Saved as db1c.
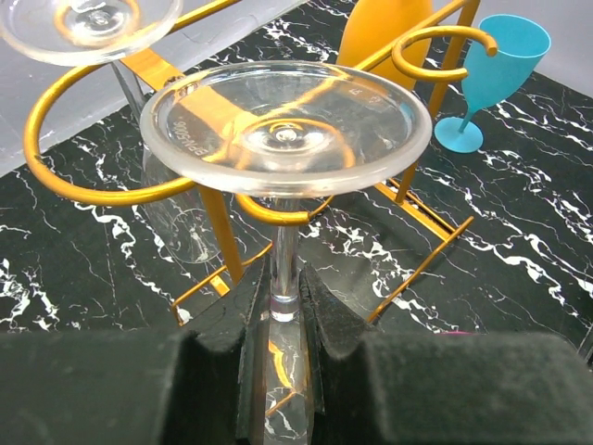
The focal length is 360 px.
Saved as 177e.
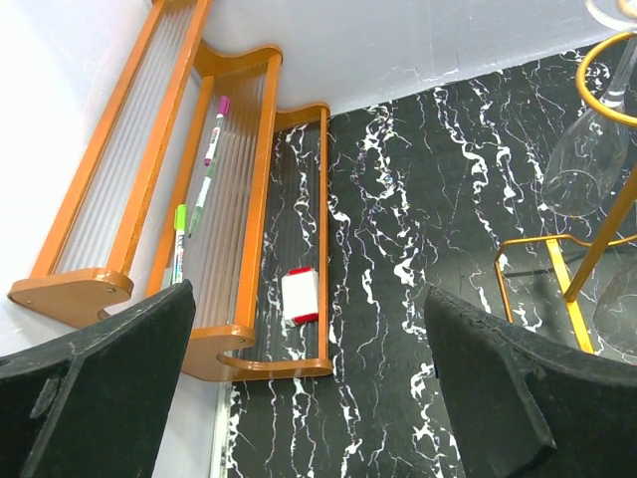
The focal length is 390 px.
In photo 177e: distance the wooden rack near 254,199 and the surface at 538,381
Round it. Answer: around 17 inches
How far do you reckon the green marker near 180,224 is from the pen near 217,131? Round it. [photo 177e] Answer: around 6 inches
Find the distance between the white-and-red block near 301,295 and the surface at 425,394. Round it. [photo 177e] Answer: around 8 inches
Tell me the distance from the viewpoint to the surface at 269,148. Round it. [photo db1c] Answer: around 3 inches
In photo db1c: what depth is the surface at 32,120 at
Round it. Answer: around 5 inches
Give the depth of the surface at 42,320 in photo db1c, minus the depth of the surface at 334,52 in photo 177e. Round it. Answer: -10 inches
